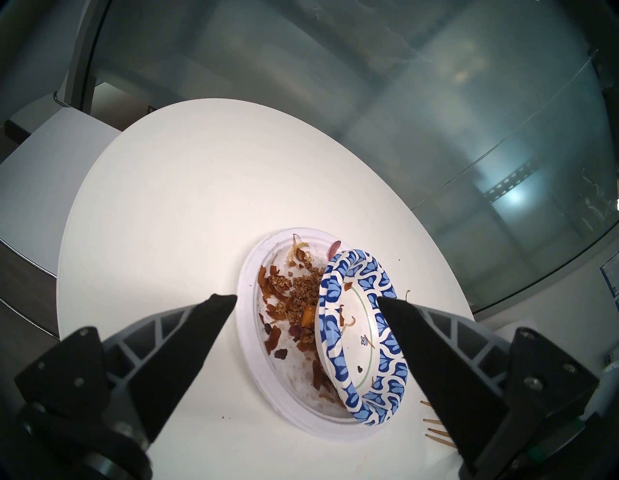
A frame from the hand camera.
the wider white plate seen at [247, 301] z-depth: 22.0 centimetres
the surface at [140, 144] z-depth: 26.2 centimetres
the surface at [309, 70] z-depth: 69.1 centimetres
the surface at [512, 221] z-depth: 103.7 centimetres
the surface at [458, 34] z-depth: 55.4 centimetres
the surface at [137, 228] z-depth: 20.9 centimetres
